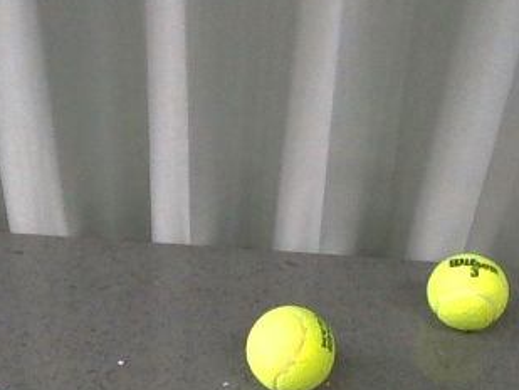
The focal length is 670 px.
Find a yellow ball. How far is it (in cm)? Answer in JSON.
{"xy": [466, 286], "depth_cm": 57.8}
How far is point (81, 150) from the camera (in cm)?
68.8
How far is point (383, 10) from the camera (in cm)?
58.7
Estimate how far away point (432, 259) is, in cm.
71.9
